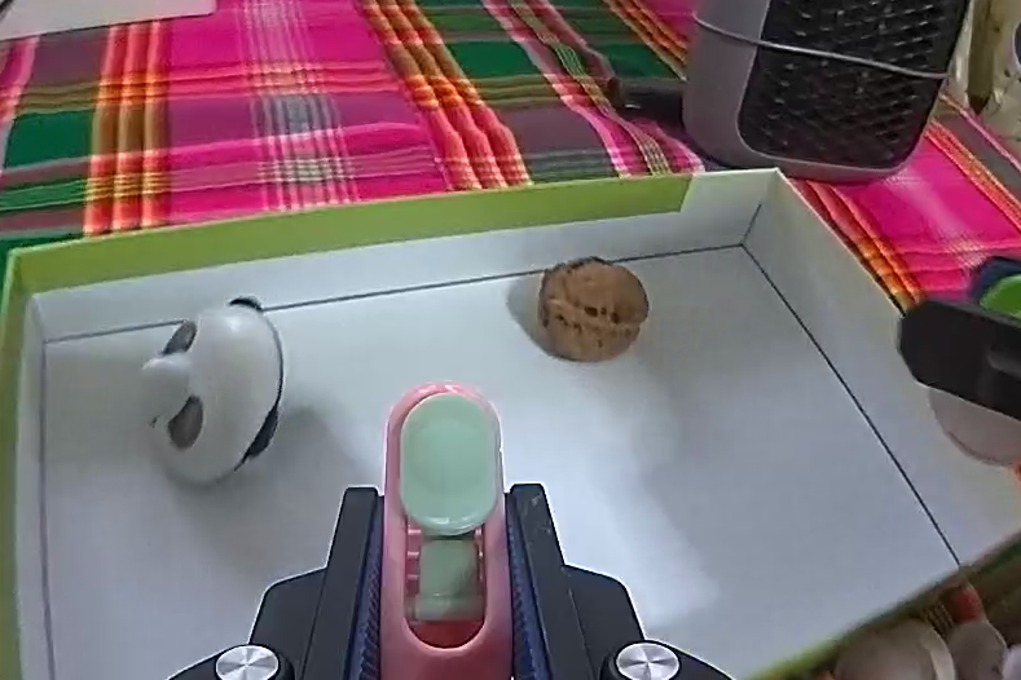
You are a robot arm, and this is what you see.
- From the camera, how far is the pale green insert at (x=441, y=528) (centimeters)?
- 10.5 centimeters
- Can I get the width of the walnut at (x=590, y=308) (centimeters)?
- 3.3 centimeters
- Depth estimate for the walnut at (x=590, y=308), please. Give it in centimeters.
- 21.3 centimeters
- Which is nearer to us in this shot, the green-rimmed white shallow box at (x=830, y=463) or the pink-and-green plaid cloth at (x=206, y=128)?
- The green-rimmed white shallow box
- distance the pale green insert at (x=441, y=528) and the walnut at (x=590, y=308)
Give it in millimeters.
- 119 millimeters
